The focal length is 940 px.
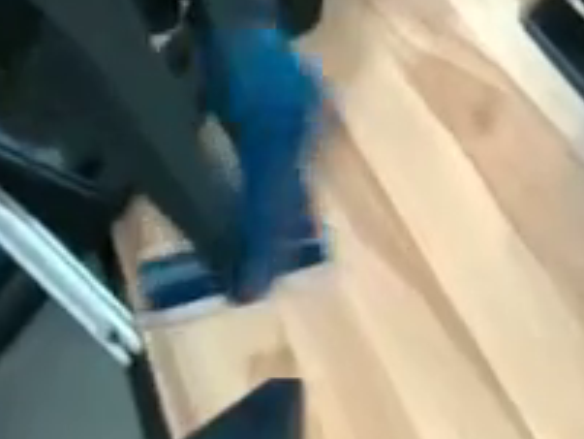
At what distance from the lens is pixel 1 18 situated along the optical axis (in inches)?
6.88

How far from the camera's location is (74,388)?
2.281 m

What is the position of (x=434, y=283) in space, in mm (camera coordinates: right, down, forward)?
(69, 31, 448)

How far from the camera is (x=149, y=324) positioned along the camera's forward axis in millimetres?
604

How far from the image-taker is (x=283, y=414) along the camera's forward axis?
94 millimetres

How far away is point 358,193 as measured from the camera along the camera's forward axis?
1.677 feet

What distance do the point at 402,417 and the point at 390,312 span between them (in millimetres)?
54

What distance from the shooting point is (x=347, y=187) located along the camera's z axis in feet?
1.703

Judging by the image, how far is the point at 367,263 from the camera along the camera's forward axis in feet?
1.595

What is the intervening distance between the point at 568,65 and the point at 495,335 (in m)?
0.121

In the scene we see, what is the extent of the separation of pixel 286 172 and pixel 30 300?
0.595 meters

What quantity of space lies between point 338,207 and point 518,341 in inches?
5.91

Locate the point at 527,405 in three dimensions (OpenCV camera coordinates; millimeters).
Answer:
(99, 78, 385)

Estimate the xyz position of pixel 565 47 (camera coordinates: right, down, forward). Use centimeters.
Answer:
(11.2, -7.0, 38.2)

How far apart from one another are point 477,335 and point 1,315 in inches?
16.78

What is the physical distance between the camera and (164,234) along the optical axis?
634mm

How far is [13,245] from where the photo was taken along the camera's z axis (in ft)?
2.050
